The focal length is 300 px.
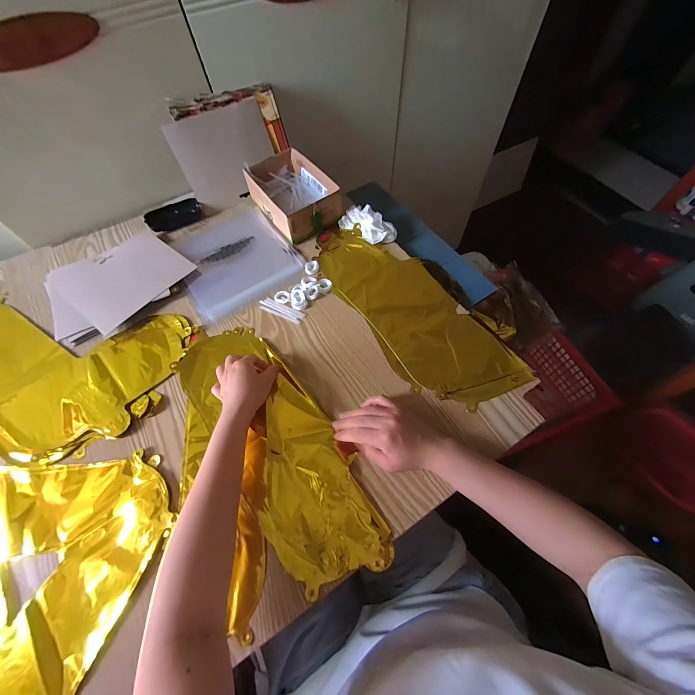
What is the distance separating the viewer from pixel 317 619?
1.475ft

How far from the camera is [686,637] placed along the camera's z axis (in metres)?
0.225

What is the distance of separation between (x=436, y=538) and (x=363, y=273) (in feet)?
1.537

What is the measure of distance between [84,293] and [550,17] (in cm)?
284.3

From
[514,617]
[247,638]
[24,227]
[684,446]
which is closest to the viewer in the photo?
[247,638]

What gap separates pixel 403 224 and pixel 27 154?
711 millimetres

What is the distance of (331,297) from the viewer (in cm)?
54.7

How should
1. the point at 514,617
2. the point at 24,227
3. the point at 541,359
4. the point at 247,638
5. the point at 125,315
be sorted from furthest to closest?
the point at 541,359
the point at 24,227
the point at 125,315
the point at 514,617
the point at 247,638

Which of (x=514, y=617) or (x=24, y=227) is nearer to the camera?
(x=514, y=617)

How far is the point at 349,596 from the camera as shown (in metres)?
0.472

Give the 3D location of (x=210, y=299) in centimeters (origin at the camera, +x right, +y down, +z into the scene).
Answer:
(-25.2, -8.9, 56.0)

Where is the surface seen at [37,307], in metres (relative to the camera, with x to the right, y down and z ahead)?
(-0.573, -0.073, 0.561)

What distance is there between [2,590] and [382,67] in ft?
3.849

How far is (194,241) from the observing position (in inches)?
24.81

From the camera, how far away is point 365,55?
74.2 cm

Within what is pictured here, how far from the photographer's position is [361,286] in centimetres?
55.9

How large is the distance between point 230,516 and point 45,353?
0.461 m

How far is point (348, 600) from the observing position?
46.9cm

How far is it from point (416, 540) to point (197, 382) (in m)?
0.429

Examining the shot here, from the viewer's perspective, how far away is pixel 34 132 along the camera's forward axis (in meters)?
0.536

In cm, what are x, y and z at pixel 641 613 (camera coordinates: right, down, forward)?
(24.3, 22.0, 25.1)

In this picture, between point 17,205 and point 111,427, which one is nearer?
point 111,427

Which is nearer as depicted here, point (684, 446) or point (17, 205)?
point (17, 205)
